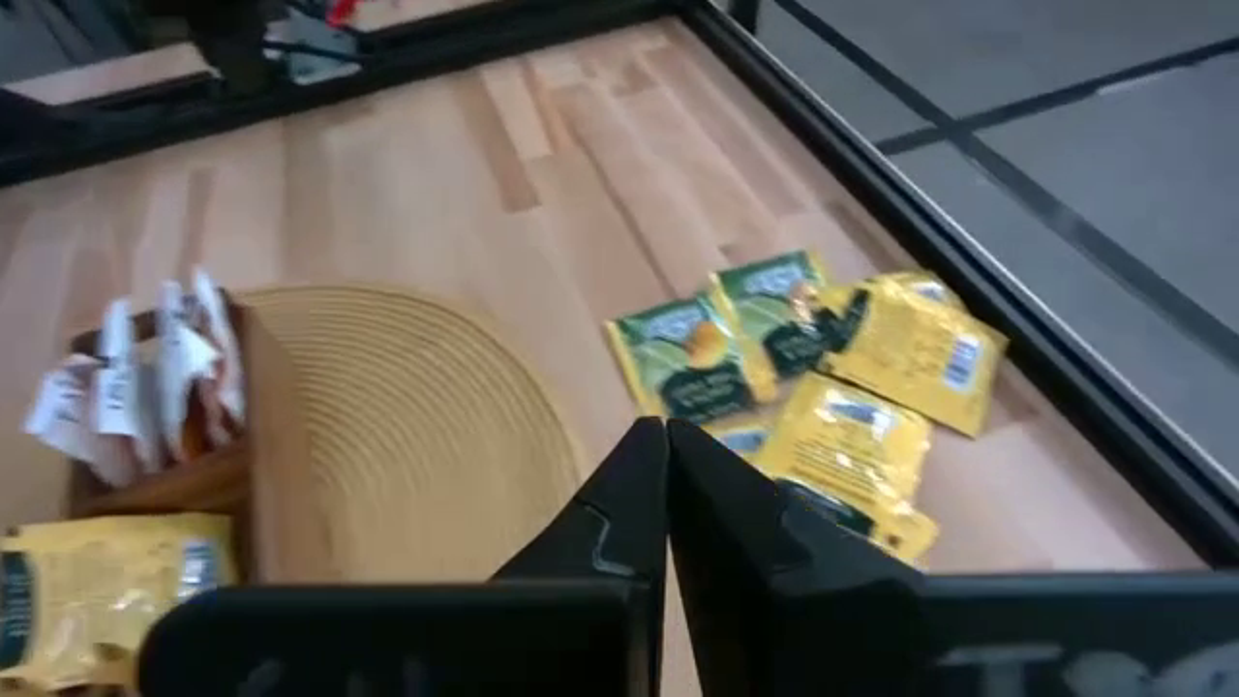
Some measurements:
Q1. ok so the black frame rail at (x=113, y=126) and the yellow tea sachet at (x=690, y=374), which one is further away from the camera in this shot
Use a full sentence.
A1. Seen from the camera, of the black frame rail at (x=113, y=126) and the yellow tea sachet at (x=690, y=374) the further one is the black frame rail.

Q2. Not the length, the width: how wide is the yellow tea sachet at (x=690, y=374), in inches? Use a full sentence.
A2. The yellow tea sachet at (x=690, y=374) is approximately 2.4 inches in width.

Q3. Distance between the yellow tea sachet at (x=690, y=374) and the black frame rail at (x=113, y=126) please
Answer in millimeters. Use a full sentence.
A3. The distance of the yellow tea sachet at (x=690, y=374) from the black frame rail at (x=113, y=126) is about 504 millimeters.

